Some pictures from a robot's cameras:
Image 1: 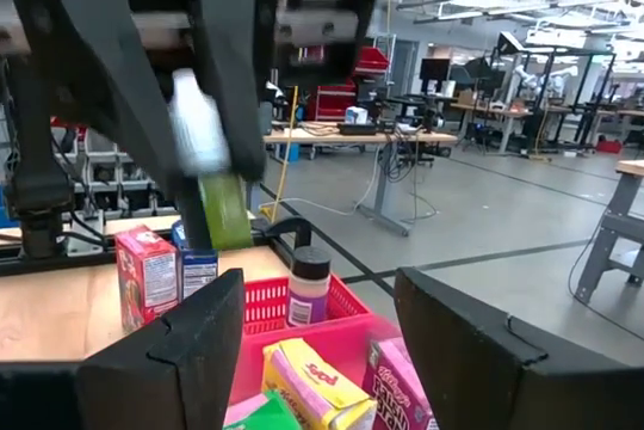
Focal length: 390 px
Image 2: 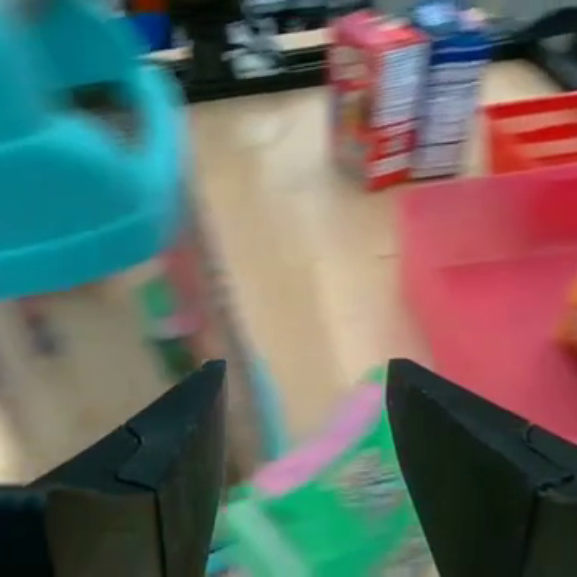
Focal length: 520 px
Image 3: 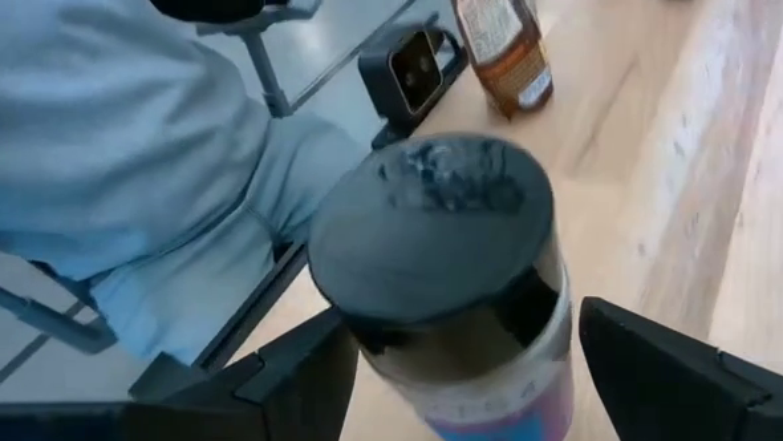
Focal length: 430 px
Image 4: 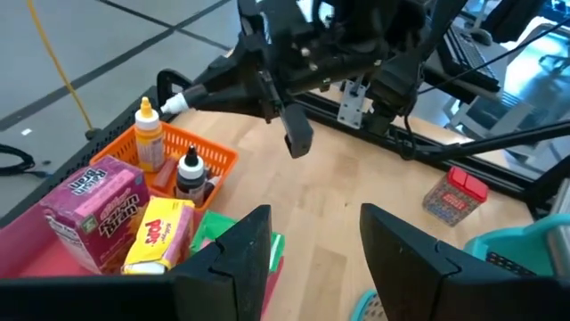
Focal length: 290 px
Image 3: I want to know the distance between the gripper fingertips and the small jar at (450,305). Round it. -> roughly 5cm
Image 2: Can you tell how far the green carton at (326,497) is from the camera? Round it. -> 14cm, roughly.
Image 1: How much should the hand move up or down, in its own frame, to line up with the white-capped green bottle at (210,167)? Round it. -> Should be 3cm up.
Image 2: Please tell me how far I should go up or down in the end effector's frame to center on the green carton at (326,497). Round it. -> 5cm down in the tool frame.
